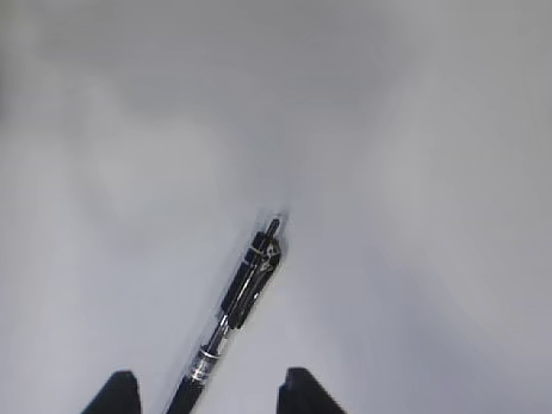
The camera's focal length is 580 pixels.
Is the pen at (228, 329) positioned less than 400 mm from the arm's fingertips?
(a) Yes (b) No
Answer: (a) Yes
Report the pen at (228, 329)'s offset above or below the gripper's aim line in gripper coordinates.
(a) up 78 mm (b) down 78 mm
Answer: (b) down 78 mm
